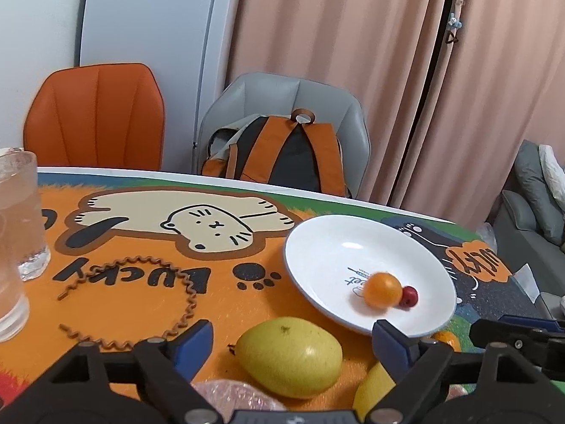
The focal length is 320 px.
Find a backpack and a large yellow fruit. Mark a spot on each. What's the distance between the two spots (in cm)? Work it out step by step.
Backpack: pixel (281, 151), depth: about 75.6 cm
Large yellow fruit: pixel (291, 356), depth: about 21.5 cm
Difference in the image plane: about 31.9 cm
Depth difference = 75.6 - 21.5 = 54.1 cm
Distance = sqrt(difference in the image plane^2 + depth difference^2) = sqrt(31.9^2 + 54.1^2) = 62.8 cm
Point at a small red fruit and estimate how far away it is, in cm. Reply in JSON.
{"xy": [409, 295], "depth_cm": 33.3}
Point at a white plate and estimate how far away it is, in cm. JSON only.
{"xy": [331, 254], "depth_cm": 39.0}
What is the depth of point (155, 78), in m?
0.887
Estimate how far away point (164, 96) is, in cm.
92.8
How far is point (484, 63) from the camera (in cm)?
127.1
